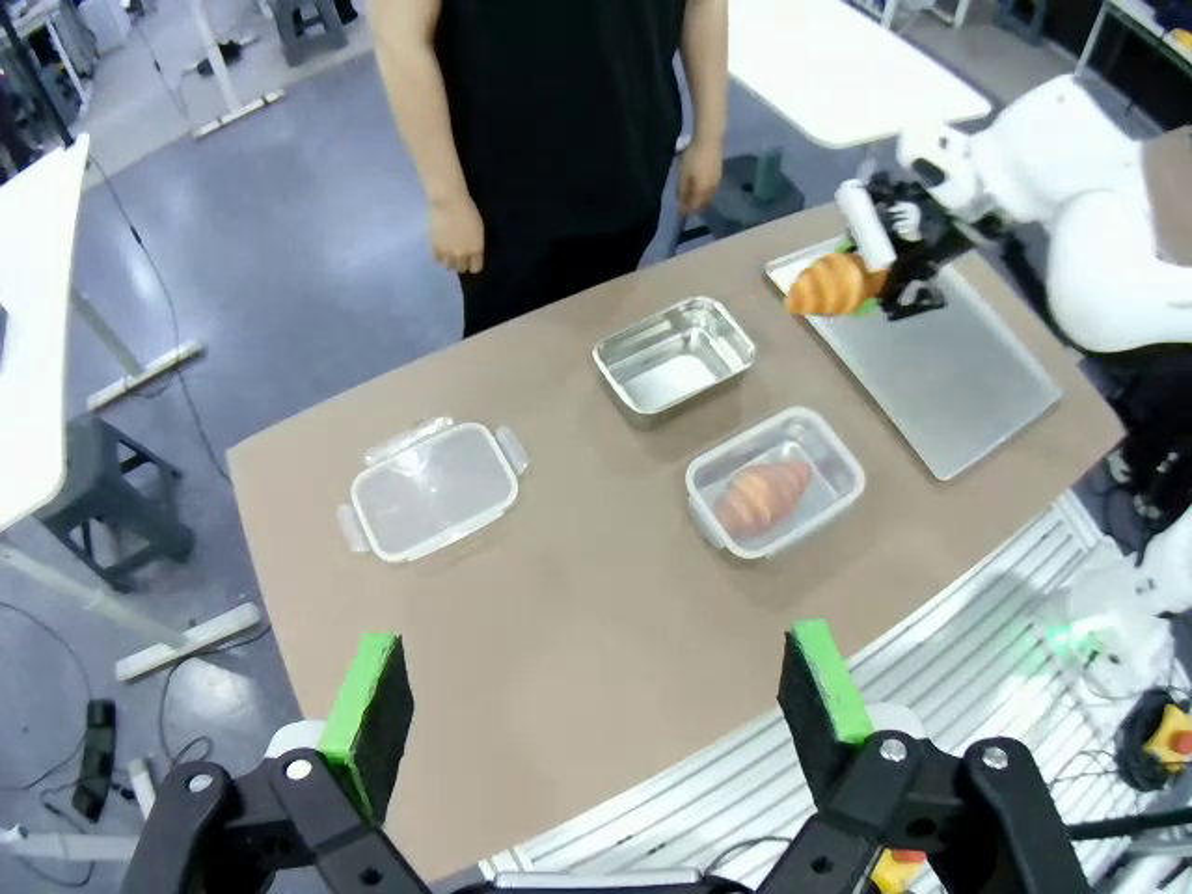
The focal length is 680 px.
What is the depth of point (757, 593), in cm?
73.2
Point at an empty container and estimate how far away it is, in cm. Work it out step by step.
Position in the image: (675, 356)
Opposite edges: (654, 313), (695, 396)
Span in the image = sqrt((695 - 654)**2 + (396 - 313)**2) = 93 px
Actual span ~ 12.0 cm
Distance from the camera = focal length * actual span / span in the image = 680 * 12.0 / 93 = 87.7 cm
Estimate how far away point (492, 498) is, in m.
0.78
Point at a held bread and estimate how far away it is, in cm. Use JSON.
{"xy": [829, 284], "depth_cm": 62.3}
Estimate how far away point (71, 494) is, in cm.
131.2
